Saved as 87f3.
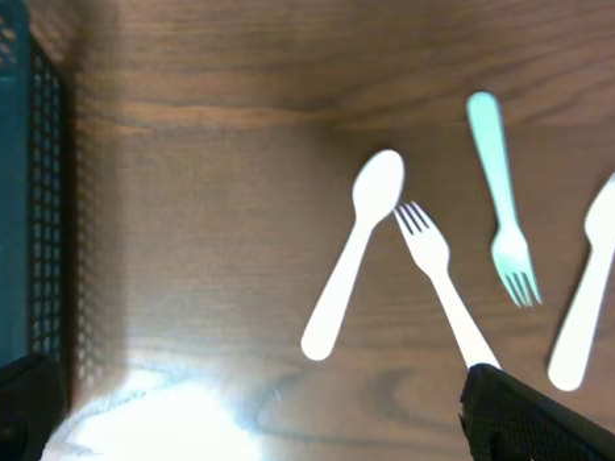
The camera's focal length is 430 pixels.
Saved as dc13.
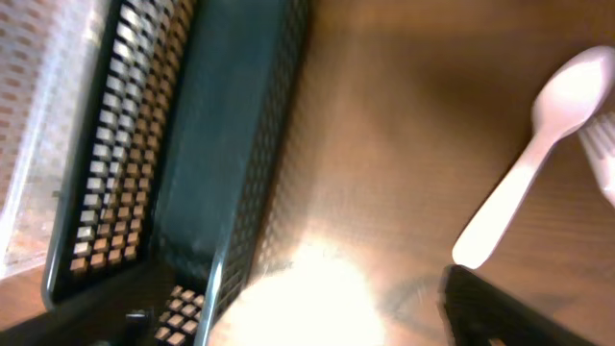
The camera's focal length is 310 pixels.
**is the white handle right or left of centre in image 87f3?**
Right

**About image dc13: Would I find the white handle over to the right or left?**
Right

